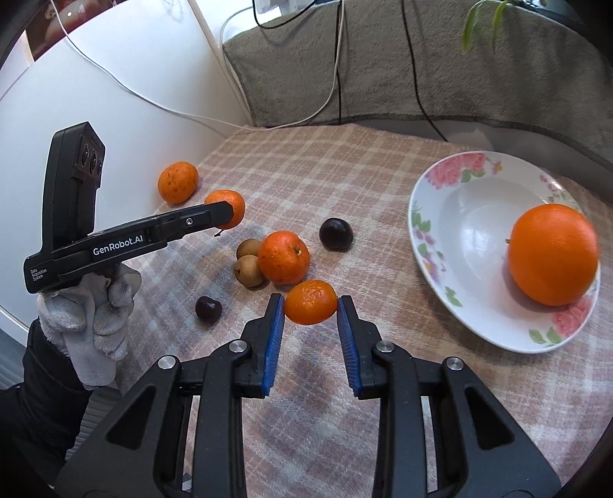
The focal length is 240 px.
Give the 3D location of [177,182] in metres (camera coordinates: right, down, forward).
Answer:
(-0.197, -0.090, 0.308)

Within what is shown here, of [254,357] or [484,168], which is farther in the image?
[484,168]

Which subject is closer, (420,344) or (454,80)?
(420,344)

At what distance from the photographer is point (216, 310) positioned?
182mm

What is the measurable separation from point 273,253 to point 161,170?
321 millimetres

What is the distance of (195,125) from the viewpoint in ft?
1.197

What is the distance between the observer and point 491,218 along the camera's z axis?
0.156 meters

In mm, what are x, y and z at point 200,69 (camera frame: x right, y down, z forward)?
(-201, -324, 320)

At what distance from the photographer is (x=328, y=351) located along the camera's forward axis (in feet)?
0.472

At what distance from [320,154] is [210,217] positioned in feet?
0.585

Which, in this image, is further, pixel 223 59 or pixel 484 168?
pixel 223 59

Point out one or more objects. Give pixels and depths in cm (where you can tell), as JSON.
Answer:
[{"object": "smaller mandarin", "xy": [311, 302], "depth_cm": 11.2}, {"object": "large orange", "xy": [553, 254]}, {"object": "floral plate", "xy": [452, 215], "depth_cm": 16.3}]

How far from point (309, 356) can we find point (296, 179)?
0.648 ft

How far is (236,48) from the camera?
11.65 inches

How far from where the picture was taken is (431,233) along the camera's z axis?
149mm

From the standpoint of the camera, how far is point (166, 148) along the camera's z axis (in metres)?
0.336

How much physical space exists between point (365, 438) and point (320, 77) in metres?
0.409

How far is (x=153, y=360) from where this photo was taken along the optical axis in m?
0.172
